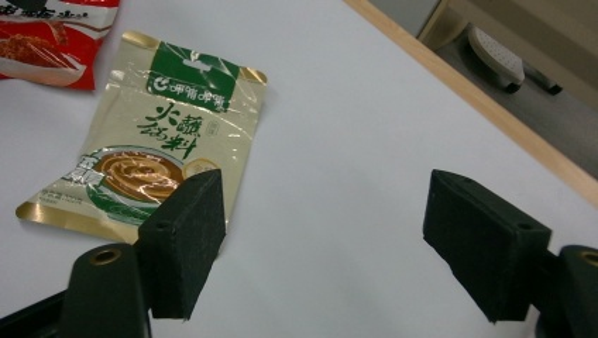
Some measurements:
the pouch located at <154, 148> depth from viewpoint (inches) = 8.8
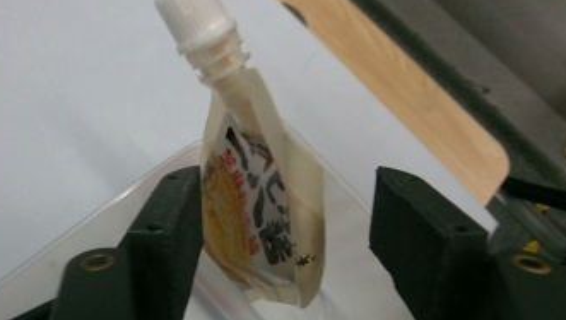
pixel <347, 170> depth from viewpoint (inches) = 11.2
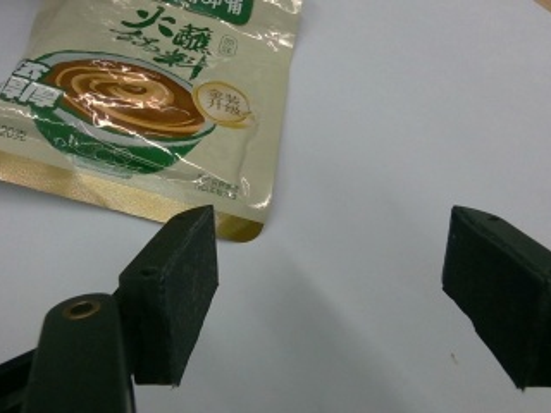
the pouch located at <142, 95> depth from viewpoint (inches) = 6.1
